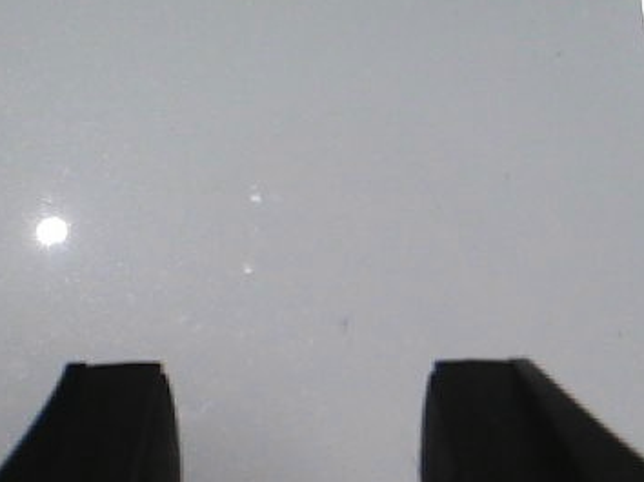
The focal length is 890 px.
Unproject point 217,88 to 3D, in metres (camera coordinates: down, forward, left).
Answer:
(-0.071, 0.408, 0.048)

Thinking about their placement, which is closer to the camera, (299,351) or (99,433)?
(99,433)

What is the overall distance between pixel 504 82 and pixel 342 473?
0.206 m

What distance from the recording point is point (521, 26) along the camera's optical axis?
0.449 metres

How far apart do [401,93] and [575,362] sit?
0.475 ft

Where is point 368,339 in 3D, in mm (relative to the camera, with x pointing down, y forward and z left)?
(38, 350, -18)

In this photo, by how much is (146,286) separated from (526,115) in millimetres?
193

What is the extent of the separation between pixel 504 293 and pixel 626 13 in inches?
7.30

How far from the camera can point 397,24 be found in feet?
1.447

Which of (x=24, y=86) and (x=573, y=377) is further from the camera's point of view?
(x=24, y=86)

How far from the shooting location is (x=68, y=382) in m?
0.101

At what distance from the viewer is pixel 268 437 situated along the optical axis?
32.5cm

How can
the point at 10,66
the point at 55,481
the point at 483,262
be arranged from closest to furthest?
the point at 55,481
the point at 483,262
the point at 10,66

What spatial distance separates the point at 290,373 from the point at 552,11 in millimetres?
241

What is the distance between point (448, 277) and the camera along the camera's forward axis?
368mm

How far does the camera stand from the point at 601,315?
36.6 centimetres

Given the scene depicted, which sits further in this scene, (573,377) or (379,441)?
(573,377)

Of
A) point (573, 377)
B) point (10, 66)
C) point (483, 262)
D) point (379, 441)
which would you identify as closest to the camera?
point (379, 441)

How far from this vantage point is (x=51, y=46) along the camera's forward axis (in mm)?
412

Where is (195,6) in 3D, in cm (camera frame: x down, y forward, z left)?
(-11.6, 43.4, 6.2)

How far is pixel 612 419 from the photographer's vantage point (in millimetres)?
343

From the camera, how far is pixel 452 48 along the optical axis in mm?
436

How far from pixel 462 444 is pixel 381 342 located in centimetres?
25.4
